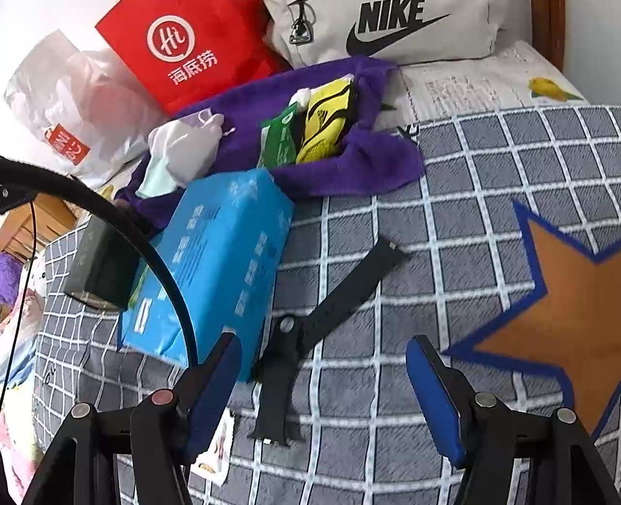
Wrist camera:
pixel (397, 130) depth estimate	25 cm.
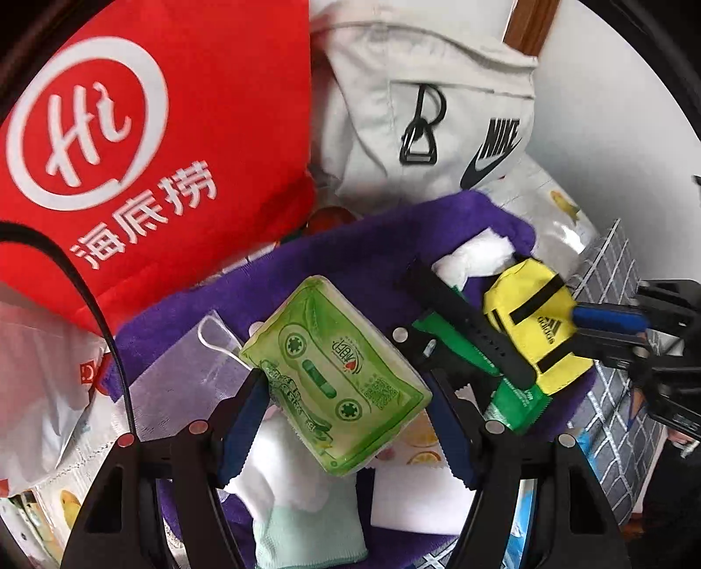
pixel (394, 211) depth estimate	19 cm.
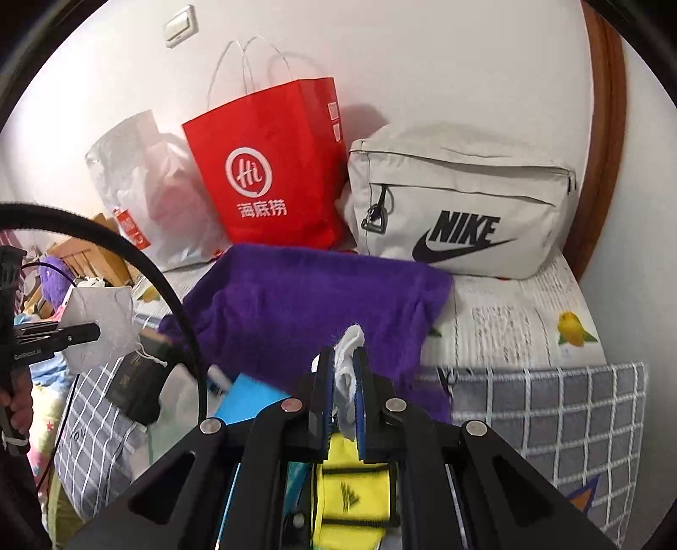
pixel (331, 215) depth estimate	38 cm.
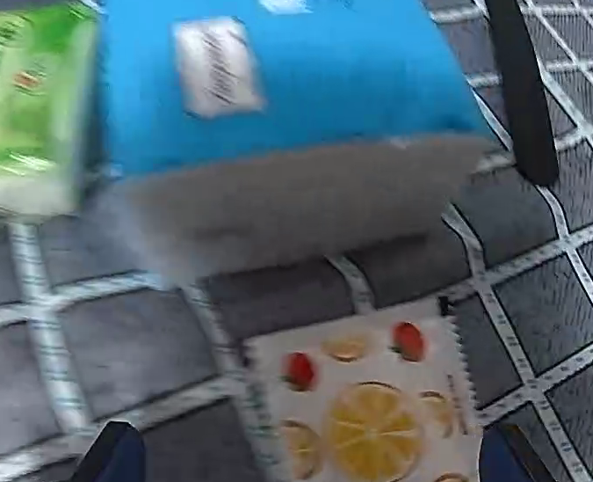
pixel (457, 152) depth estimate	12 cm.
